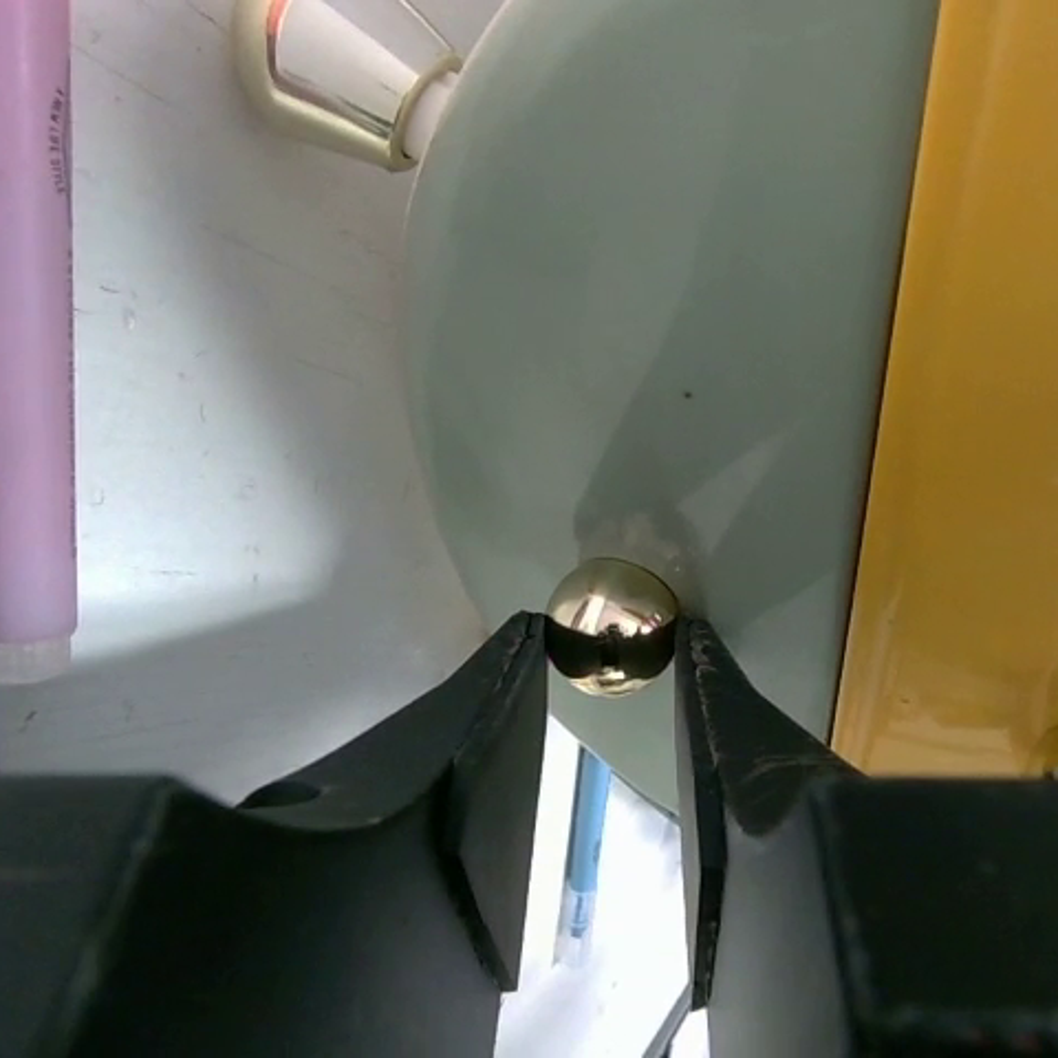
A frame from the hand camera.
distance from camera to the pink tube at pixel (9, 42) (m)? It's 0.09 metres away.
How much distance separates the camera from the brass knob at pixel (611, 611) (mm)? It's 139 millimetres away.
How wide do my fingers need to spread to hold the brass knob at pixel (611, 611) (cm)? 2 centimetres, roughly.
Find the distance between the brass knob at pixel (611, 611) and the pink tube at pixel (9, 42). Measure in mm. Just about 102 millimetres.
